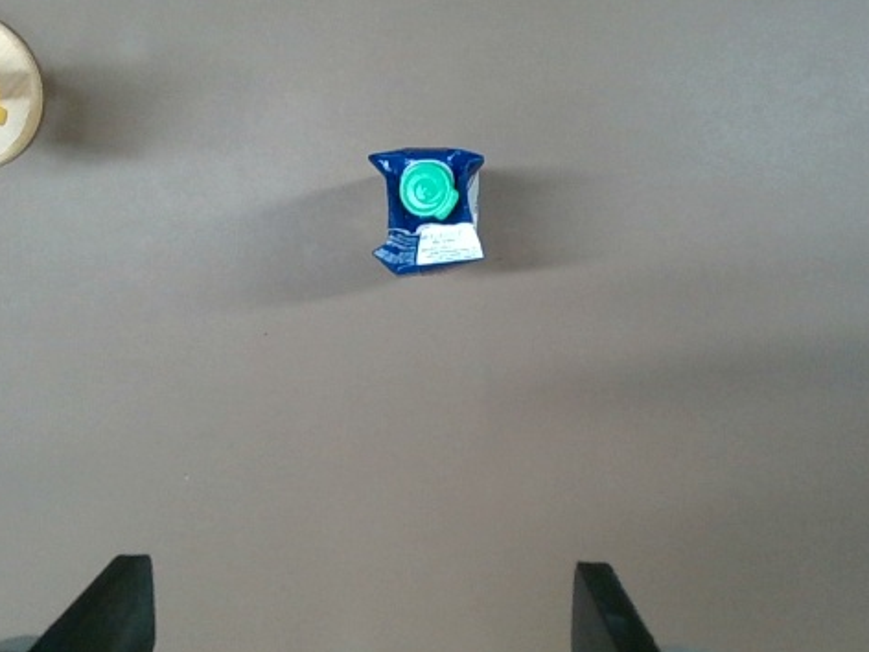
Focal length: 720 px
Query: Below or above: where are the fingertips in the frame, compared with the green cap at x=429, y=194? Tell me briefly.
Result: The fingertips appear below the green cap at x=429, y=194 in the frame.
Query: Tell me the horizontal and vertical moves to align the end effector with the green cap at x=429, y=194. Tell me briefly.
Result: 22 mm to the right and 119 mm up.
